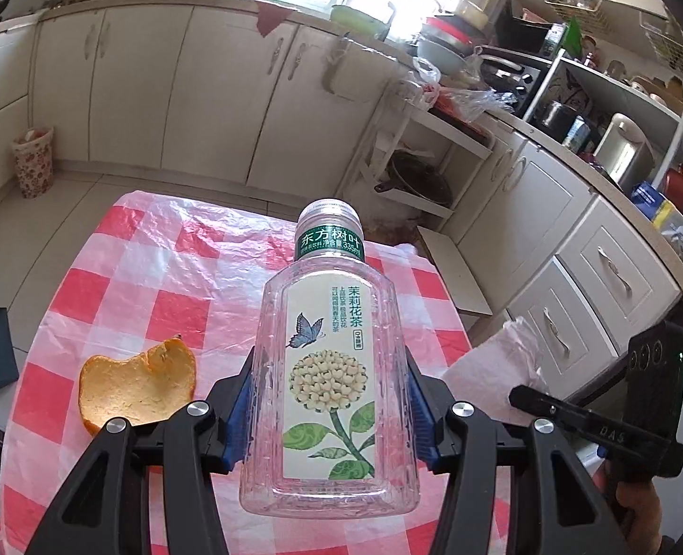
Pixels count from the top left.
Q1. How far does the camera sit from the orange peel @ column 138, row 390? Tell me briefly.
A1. 170 mm from the camera.

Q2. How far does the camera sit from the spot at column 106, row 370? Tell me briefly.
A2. 150 mm from the camera.

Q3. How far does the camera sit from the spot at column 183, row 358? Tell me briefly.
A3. 186 mm from the camera.

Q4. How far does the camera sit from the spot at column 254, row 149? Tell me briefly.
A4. 978 mm from the camera.

